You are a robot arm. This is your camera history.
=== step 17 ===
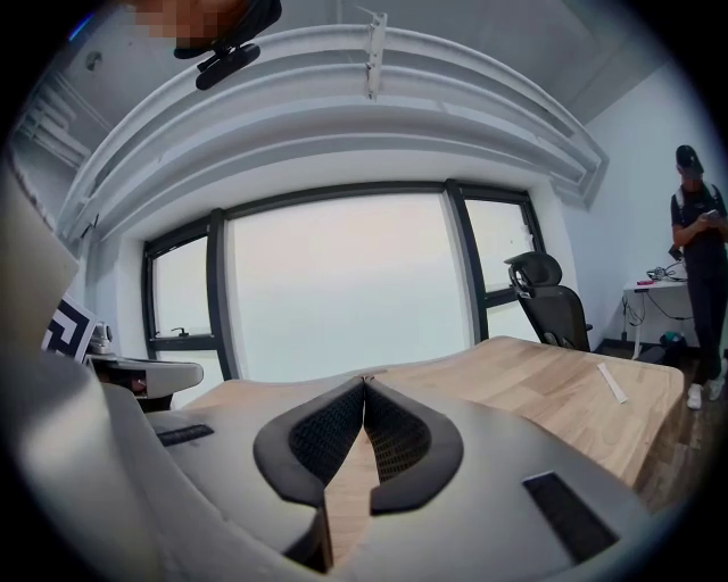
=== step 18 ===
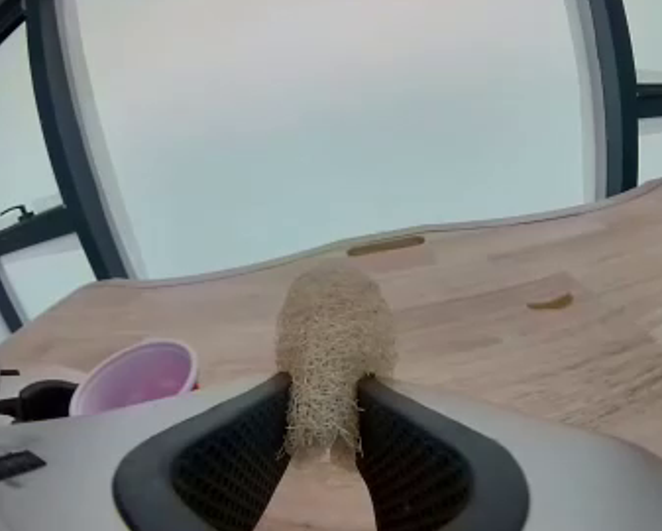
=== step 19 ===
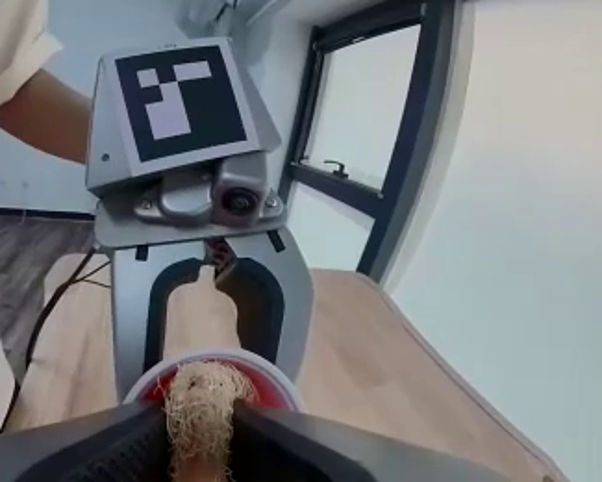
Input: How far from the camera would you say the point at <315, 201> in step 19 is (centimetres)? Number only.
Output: 154.7
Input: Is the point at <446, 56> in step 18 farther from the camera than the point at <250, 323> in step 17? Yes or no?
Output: No.
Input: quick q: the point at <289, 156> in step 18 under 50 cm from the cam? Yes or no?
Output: No.
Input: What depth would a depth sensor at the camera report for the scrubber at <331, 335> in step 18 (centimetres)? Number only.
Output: 11.5
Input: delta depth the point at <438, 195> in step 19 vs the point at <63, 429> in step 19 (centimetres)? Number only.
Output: 94.6
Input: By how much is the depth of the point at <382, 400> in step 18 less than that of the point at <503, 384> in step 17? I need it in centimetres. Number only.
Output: 26.6
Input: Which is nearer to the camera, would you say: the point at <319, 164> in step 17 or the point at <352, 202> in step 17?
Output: point at <319, 164> in step 17
